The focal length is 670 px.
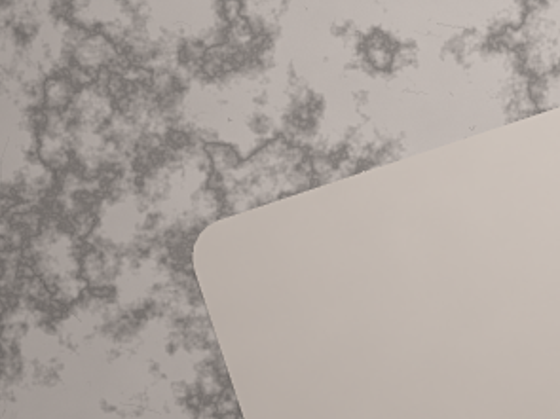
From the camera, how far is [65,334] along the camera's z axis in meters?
0.290

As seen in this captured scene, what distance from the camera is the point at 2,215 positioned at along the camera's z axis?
294 millimetres

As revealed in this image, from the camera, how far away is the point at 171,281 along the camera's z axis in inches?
11.17

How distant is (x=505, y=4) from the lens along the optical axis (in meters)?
0.265

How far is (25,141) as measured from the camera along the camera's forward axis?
29.3 cm
